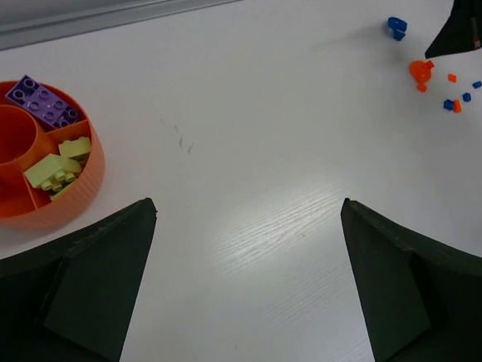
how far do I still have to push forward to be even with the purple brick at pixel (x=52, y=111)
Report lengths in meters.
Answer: 0.186 meters
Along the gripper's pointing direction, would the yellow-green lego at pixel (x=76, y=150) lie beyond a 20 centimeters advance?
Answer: No
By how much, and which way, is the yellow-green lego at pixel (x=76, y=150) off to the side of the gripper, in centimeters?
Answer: 19.2 centimeters to the left
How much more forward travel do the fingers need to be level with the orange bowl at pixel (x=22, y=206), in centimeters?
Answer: 12.4 centimeters
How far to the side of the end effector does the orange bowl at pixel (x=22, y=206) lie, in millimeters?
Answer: 266 millimeters to the left
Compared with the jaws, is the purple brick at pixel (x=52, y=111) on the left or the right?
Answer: Left
